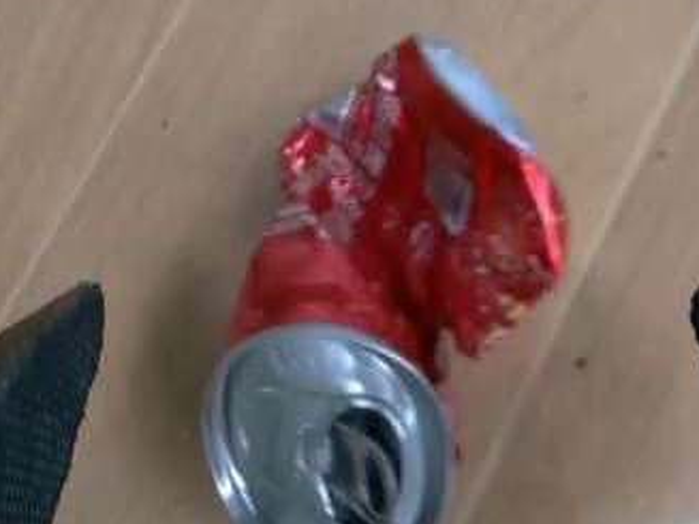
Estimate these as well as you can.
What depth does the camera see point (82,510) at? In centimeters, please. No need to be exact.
21 centimeters

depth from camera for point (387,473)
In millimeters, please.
152 millimeters

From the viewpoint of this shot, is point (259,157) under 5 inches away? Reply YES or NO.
NO

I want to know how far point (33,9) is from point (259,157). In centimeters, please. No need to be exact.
10 centimeters

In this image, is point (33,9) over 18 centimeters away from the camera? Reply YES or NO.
YES

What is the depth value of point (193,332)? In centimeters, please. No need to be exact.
22 centimeters

